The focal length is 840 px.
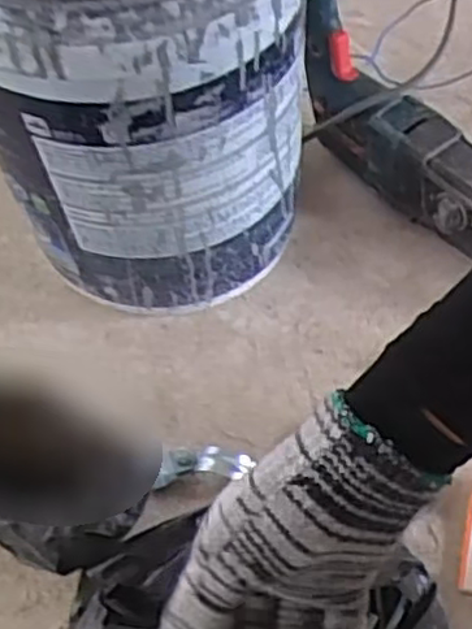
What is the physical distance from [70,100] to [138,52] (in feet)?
0.232

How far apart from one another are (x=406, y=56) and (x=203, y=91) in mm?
484

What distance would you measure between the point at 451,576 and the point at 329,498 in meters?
0.355

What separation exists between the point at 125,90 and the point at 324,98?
32.7cm

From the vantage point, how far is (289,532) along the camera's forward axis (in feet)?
1.149

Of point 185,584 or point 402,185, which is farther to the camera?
point 402,185

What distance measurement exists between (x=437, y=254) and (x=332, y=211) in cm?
12.4

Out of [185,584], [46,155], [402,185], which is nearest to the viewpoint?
[185,584]

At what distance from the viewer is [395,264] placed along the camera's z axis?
0.830m

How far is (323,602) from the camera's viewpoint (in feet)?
1.357

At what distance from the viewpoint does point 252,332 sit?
2.664 feet

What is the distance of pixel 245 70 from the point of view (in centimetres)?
62.0

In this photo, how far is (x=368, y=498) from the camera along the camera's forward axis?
0.360 m

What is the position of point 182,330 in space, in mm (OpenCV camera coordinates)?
(-48, 17, 815)

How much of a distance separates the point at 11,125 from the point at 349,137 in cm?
34.0

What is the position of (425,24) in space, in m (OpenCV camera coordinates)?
(0.222, -0.332, 0.996)

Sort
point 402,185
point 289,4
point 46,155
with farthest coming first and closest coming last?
point 402,185 → point 46,155 → point 289,4

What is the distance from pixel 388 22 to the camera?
1.051 metres

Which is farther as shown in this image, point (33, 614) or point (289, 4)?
point (33, 614)

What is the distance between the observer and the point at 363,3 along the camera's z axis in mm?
1073

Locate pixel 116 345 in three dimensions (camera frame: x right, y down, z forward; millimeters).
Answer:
(-110, 31, 813)

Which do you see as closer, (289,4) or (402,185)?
(289,4)

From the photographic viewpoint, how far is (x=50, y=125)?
24.85 inches
